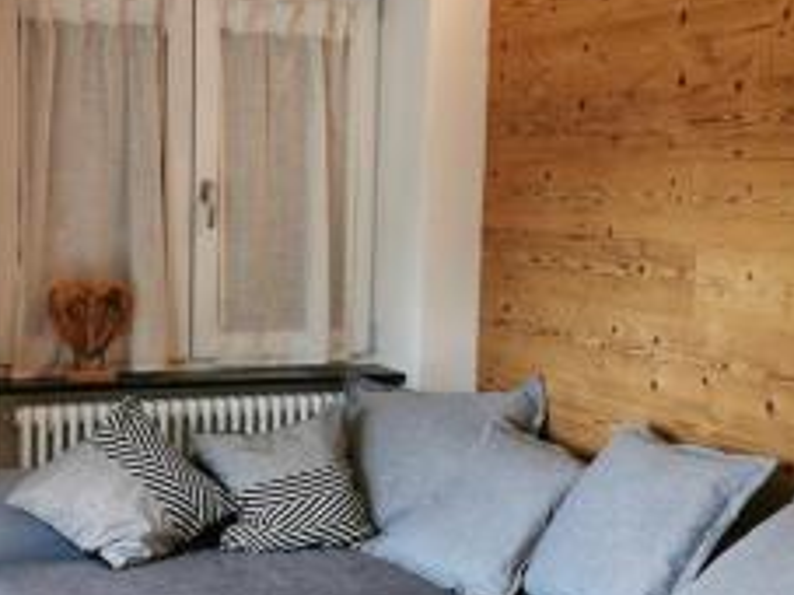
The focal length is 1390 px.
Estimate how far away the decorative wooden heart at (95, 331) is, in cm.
422.7
